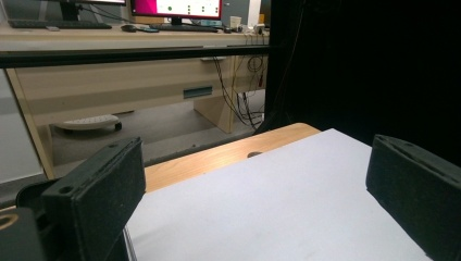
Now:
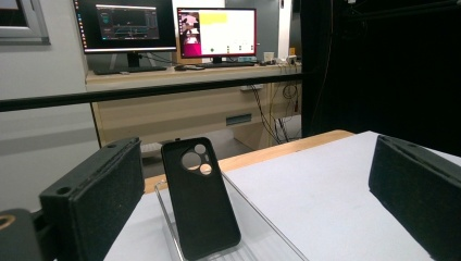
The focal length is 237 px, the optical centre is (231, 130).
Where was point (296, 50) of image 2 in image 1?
[265, 18]
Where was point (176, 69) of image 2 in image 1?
[123, 29]
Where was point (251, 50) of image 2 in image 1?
[216, 13]
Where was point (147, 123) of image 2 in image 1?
[87, 94]
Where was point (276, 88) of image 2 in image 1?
[241, 60]
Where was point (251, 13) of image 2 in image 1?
out of view
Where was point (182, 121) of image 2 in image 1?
[131, 92]
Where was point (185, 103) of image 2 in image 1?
[134, 72]
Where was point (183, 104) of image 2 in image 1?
[132, 73]
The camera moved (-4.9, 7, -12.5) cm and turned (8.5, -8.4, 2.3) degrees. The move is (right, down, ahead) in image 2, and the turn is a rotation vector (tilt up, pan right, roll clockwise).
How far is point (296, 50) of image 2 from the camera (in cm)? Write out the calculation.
Same point in image 1: (265, 18)
Lens distortion: small
Corrected for the turn = (265, 18) rotated by (-8.5, 8.4, -2.3) degrees = (295, 54)
Disparity in y = 54 - 50 = 4 px, too small to triangulate
Estimated depth ≈ 220.3 cm
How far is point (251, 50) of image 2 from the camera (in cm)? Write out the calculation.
Same point in image 1: (216, 13)
Lens distortion: small
Corrected for the turn = (216, 13) rotated by (-8.5, 8.4, -2.3) degrees = (247, 54)
Disparity in x = 247 - 251 = -4 px, too small to triangulate
Estimated depth ≈ 193.8 cm
